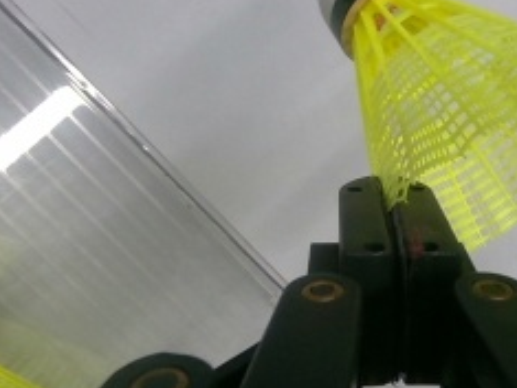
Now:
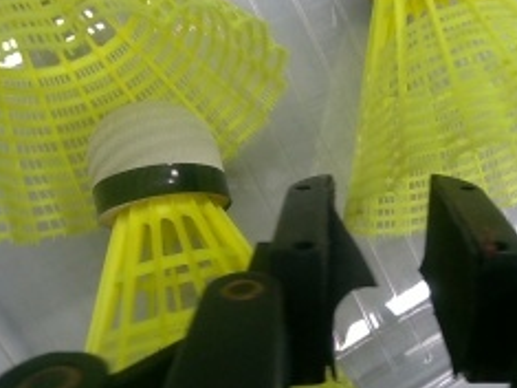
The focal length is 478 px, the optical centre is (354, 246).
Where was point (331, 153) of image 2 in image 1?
[39, 282]
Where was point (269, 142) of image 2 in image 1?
out of view
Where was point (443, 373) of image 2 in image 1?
out of view
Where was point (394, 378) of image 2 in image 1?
out of view
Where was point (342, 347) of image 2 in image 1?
out of view
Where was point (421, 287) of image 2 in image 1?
hidden
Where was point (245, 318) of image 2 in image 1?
on the gripper
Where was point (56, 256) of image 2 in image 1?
out of view
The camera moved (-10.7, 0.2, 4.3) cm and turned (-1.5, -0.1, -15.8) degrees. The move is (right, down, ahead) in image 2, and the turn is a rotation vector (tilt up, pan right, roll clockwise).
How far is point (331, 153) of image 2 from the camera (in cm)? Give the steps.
Match in image 1: (39, 282)
Lens distortion: small
Corrected for the turn = (39, 282) rotated by (1.5, 0.1, 15.8) degrees = (44, 183)
Parallax in x = 44 − 331 = -287 px
Pixels from centre = 44 − 354 = -310 px
Depth = (focal length × move right − pixels from centre × move ahead) ÷ parallax = (478 × (-10.7) − (-310) × 4.3) ÷ (-287) = (-5114.6 − (-1333)) ÷ (-287) = -3781.6 ÷ (-287) = 13.2 cm
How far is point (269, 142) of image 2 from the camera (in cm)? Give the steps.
Match in image 1: out of view, so can't triangulate
Depth by eye ≈ 12.5 cm
